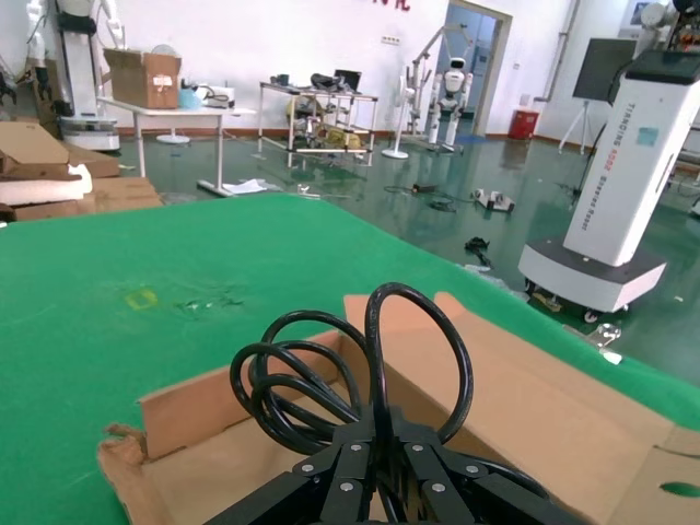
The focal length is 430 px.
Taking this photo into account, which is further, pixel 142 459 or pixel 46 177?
pixel 46 177

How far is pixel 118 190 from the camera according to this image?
1.943 metres

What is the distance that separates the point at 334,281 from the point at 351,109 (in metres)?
5.049

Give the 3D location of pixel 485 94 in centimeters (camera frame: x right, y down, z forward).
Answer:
(192.8, -247.9, 619.8)

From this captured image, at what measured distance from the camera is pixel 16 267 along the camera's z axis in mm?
512

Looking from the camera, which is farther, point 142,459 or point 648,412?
point 648,412

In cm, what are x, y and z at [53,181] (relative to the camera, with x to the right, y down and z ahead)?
(-123.7, -34.7, 175.1)

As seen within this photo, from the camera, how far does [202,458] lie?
0.307m

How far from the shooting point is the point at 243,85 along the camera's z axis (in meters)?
4.784

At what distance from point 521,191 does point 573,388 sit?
4517mm

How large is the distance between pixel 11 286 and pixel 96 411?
246mm

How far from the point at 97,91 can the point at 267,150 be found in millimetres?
1825

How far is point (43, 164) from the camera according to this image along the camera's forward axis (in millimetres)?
1699

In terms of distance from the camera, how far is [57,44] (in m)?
3.311

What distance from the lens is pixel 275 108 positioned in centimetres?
512.8

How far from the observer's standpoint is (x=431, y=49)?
572.8cm

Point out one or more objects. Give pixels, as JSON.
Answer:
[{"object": "cord", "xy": [312, 377]}]

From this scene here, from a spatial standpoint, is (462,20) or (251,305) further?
(462,20)
